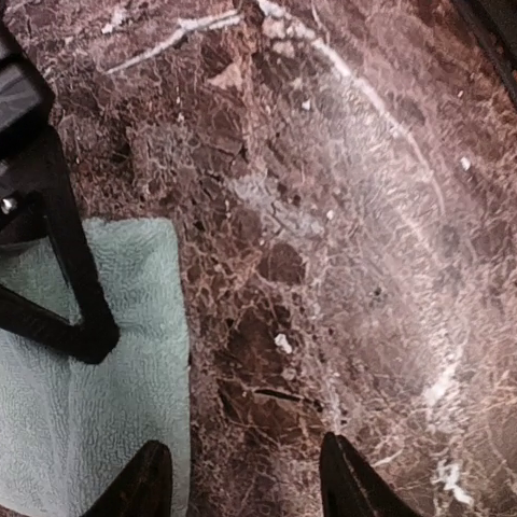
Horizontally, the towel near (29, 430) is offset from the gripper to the left.
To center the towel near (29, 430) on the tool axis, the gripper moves 94 mm to the left and 35 mm down.
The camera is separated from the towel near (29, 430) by 133 mm.
